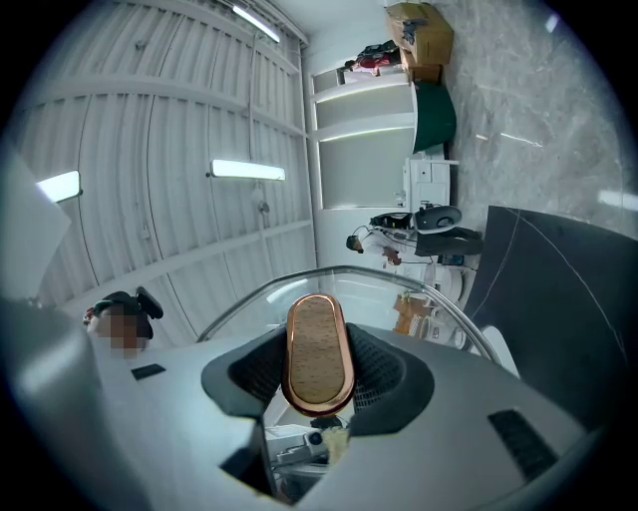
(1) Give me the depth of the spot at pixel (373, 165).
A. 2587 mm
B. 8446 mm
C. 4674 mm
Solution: A. 2587 mm
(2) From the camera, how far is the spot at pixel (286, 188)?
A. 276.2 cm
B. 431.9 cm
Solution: A. 276.2 cm
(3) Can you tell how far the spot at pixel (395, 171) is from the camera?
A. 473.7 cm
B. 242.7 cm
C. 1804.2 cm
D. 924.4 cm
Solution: B. 242.7 cm
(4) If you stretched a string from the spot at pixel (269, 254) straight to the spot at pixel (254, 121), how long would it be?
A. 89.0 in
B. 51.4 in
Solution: A. 89.0 in
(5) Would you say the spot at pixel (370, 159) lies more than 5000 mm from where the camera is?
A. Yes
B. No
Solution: B. No
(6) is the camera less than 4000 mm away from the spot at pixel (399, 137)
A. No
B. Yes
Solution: B. Yes
